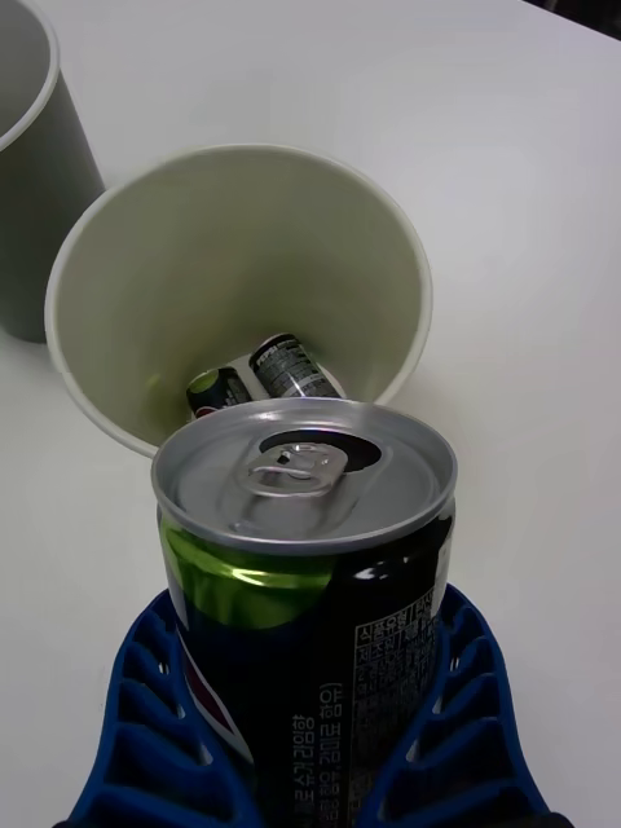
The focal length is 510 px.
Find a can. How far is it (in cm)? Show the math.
Pixel: (283, 364)
Endpoints: (268, 394), (313, 360)
Apparent span = sqrt((313 - 268)**2 + (394 - 360)**2) = 56 px
Actual span ~ 4.8 cm
Distance = focal length * actual span / apparent span = 510 * 4.8 / 56 = 43.7 cm
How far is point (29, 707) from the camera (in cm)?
39.0
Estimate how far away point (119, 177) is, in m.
0.59
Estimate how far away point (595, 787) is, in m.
0.38
